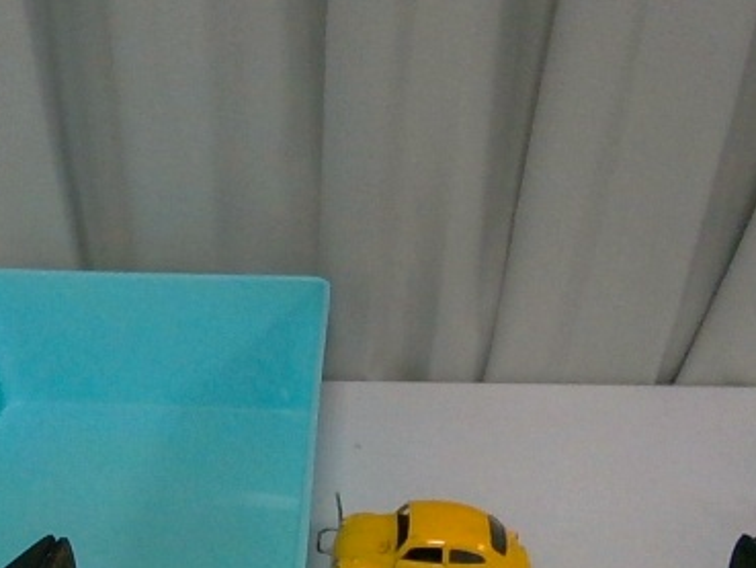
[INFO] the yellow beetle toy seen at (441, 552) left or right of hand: right
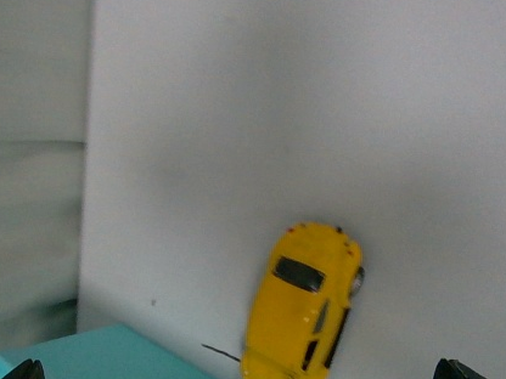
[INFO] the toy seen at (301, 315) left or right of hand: right
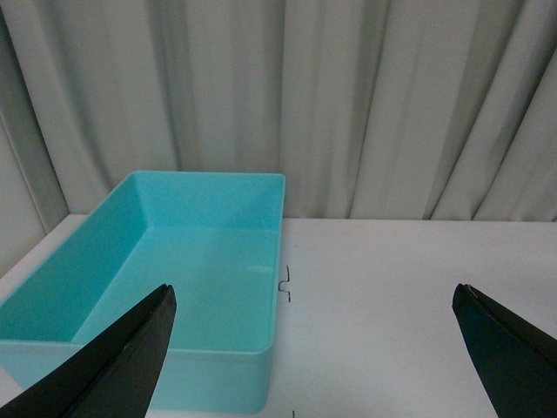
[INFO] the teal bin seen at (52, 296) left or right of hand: left
